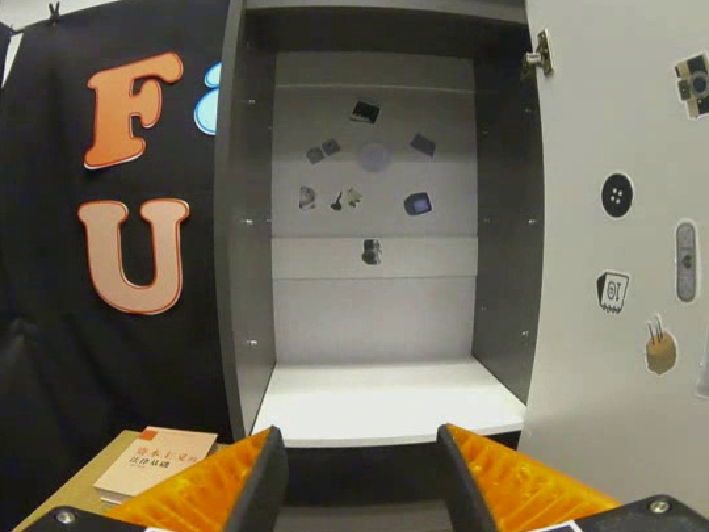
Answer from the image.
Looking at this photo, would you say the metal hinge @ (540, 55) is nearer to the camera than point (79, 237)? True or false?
True
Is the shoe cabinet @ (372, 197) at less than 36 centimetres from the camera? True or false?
False
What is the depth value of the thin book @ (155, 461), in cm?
Roughly 61 centimetres from the viewpoint.
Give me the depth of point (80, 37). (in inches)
It's roughly 30 inches from the lens.
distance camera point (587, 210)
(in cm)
Estimated at 34 centimetres.
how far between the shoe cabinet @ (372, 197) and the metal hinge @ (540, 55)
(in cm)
The distance is about 38 centimetres.
